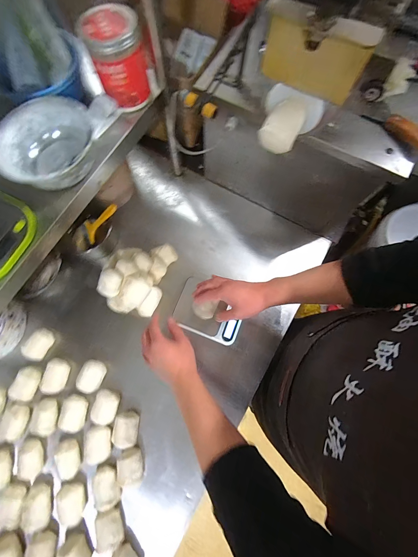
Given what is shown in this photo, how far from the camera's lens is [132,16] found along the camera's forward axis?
39.0cm

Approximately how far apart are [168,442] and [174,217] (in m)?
0.741

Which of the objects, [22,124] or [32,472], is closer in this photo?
[22,124]

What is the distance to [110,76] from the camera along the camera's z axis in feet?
1.356

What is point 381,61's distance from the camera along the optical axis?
1.157 ft

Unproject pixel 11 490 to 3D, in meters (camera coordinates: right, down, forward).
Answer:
(-0.458, 0.490, 0.580)

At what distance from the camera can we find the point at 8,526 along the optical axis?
56.0 centimetres

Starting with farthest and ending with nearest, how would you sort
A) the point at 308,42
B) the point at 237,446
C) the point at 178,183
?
1. the point at 178,183
2. the point at 237,446
3. the point at 308,42

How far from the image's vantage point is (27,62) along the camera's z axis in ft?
1.338

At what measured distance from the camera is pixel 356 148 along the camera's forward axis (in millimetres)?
463

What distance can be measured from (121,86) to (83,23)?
92 mm

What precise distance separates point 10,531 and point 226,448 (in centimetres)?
63.6

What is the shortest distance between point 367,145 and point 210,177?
432 millimetres

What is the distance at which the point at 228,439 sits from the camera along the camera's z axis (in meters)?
0.377

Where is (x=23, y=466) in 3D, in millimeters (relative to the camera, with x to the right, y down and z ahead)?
(-422, 424, 567)

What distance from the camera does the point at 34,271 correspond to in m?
0.662

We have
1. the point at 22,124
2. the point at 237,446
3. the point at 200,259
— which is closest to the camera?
the point at 237,446

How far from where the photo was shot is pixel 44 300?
67.8 centimetres

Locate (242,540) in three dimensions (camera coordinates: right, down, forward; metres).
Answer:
(0.036, 0.289, 0.290)

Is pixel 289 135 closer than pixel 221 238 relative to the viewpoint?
Yes

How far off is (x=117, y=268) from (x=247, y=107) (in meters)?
0.451

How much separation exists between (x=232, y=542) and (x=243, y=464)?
83 millimetres

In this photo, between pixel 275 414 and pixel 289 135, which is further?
pixel 275 414
